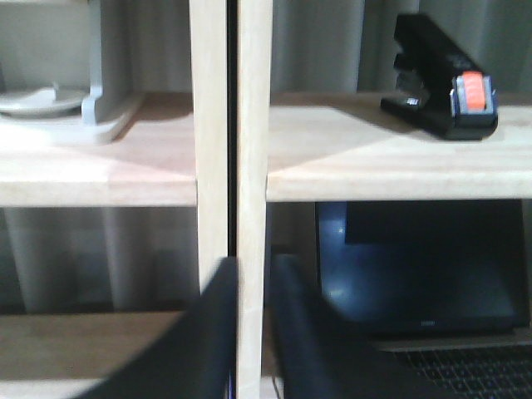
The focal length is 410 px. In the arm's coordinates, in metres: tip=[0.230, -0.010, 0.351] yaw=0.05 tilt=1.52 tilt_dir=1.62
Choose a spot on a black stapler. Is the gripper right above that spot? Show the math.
Black stapler: at (451, 101)
Going straight down, the gripper lands at: (254, 338)
Error right in the picture: about 0.156 m
Error up in the picture: about 0.216 m
Picture right, in the arm's axes = (cos(yaw), sin(yaw)) = (cos(0.05), sin(0.05)) = (0.999, 0.050)
Picture up, in the arm's axes = (-sin(yaw), cos(yaw)) = (-0.050, 0.999)
Move = error right * picture right + error up * picture up = 0.156 * (0.999, 0.050) + 0.216 * (-0.050, 0.999) = (0.145, 0.224) m
Goal = tip + move = (0.230, -0.010) + (0.145, 0.224) = (0.375, 0.214) m
Length of the move = sqrt(0.145^2 + 0.224^2) = 0.267 m
Lined up (within 0.02 m)? 0.267 >= 0.02, so no
